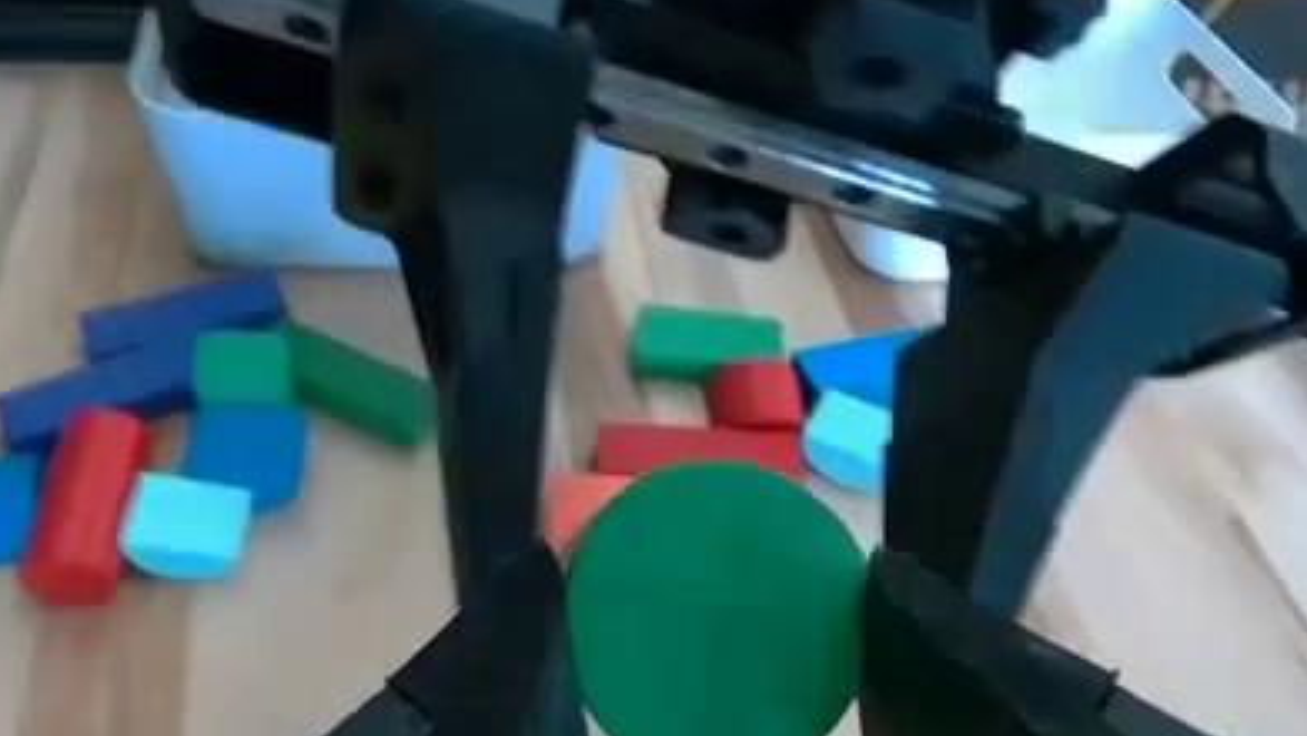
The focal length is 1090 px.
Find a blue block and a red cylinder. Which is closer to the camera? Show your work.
Blue block: at (239, 302), depth ≈ 42.9 cm
Red cylinder: at (105, 449), depth ≈ 35.9 cm
Compare the depths: 35.9 < 42.9
Closer: red cylinder
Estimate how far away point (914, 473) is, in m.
0.19
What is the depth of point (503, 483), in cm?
14.1
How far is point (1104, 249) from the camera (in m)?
0.16
